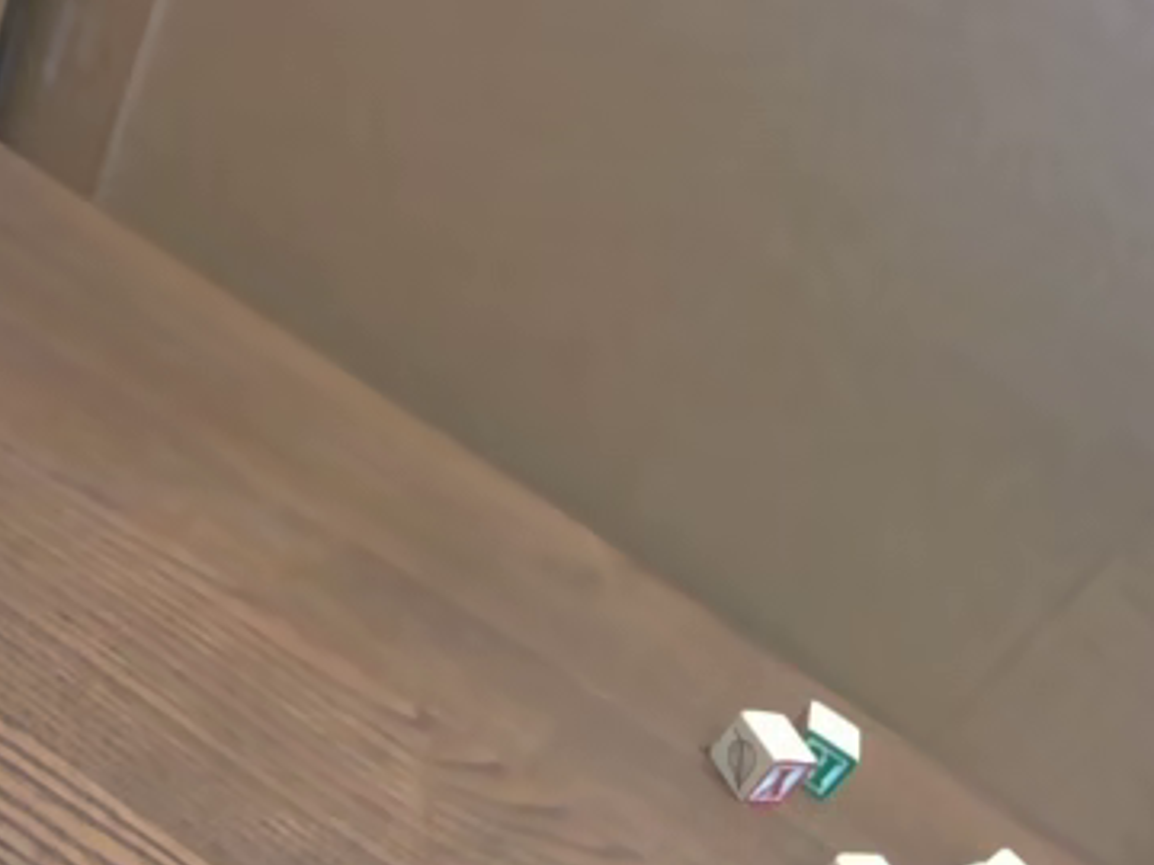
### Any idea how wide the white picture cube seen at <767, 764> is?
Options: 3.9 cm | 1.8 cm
3.9 cm

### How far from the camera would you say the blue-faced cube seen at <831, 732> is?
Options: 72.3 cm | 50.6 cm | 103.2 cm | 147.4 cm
50.6 cm

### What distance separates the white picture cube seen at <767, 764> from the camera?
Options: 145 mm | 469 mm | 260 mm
469 mm

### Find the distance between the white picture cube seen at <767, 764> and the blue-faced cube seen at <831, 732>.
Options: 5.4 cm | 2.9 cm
5.4 cm

